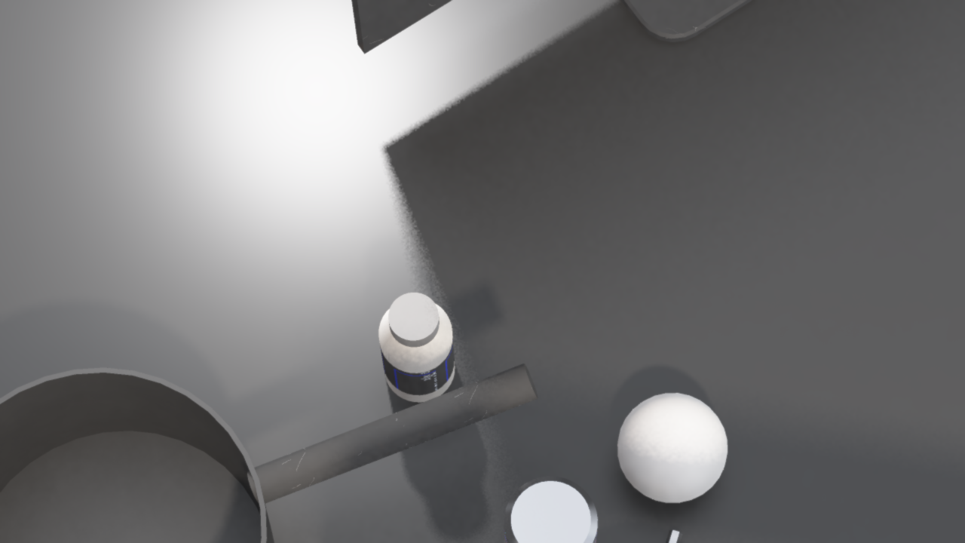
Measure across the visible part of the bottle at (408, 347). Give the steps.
Real span ~ 4.3 cm
Edge pixels: (380, 351), (452, 342)
Span in the image = sqrt((452 - 380)**2 + (351 - 342)**2) = 73 px
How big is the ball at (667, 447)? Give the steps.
Real span ~ 6.6 cm
Edge pixels: (617, 447), (727, 447)
Span in the image = 727 - 617 = 110 px
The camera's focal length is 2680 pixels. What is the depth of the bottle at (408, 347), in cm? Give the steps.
Distance from the camera = focal length * real span / span in the image = 2680 * 4.3 / 73 = 157.9 cm
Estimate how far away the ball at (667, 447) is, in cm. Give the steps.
Distance from the camera = focal length * real span / span in the image = 2680 * 6.6 / 110 = 160.8 cm
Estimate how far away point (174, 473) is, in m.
1.656
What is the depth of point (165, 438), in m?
1.664
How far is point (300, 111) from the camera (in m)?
1.741
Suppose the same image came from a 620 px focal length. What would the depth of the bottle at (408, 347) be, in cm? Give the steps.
Distance from the camera = focal length * real span / span in the image = 620 * 4.3 / 73 = 36.5 cm
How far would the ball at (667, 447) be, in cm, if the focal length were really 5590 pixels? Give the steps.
Distance from the camera = focal length * real span / span in the image = 5590 * 6.6 / 110 = 335.4 cm
